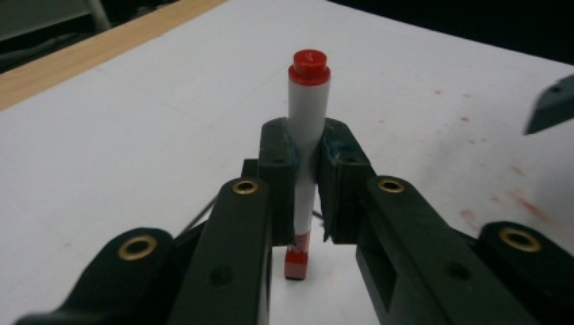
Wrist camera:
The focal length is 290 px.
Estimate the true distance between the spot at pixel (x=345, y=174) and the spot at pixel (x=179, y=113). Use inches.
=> ~7.9 in
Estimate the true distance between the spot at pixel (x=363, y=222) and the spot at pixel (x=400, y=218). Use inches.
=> ~0.8 in
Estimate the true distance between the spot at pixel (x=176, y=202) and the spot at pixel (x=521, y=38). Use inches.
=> ~17.0 in
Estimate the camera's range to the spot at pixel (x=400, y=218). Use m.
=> ~0.065 m
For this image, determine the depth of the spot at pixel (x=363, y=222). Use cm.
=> ~8.4 cm
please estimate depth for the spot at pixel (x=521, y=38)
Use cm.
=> ~35.4 cm
